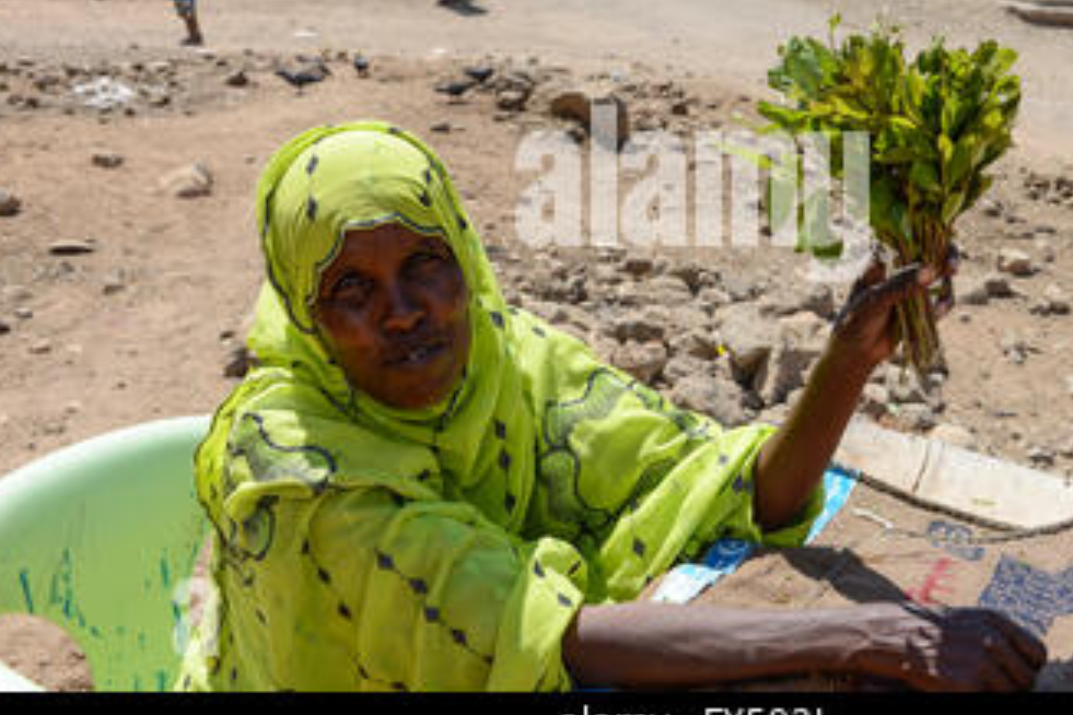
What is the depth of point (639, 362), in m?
4.289
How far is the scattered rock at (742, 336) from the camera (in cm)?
453.9
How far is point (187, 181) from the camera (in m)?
6.094
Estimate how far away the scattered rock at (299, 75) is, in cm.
801.6
